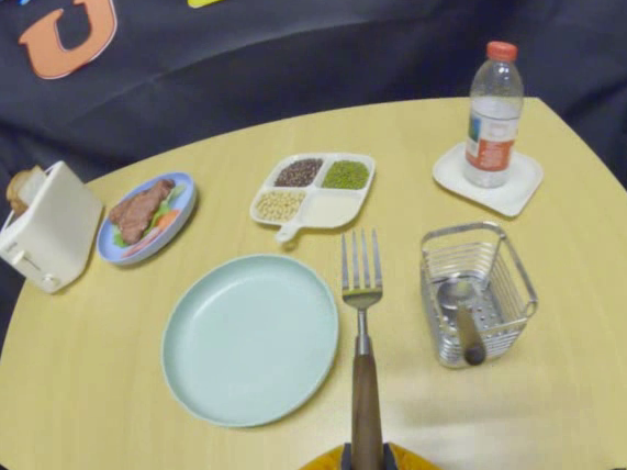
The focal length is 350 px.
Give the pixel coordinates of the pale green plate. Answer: column 248, row 339
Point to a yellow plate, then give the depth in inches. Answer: There isn't a yellow plate in this view.
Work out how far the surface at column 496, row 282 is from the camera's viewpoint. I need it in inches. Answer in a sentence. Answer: The surface at column 496, row 282 is at a depth of 11.6 inches.
